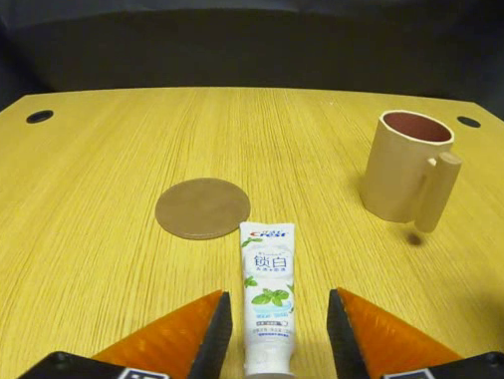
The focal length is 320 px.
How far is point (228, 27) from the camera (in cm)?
56.3
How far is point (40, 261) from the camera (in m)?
0.206
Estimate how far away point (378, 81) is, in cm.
67.1
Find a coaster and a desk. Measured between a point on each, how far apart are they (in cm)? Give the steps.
Coaster: pixel (202, 207), depth ≈ 29.6 cm
Desk: pixel (51, 250), depth ≈ 21.9 cm
Offset in the image plane ≈ 13.6 cm
Depth offset = 29.6 − 21.9 = 7.7 cm
Straight-line distance = √(offset in the image plane² + depth offset²) = √(13.6² + 7.7²) = 15.6 cm
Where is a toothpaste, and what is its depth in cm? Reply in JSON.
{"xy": [267, 300], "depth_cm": 18.2}
